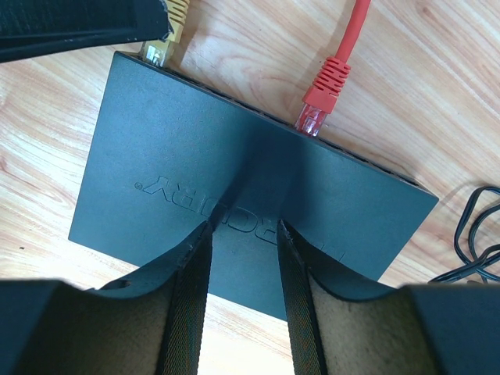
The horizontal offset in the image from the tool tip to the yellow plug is 3.7 centimeters left.
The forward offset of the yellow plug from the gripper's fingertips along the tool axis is 4.5 centimeters.
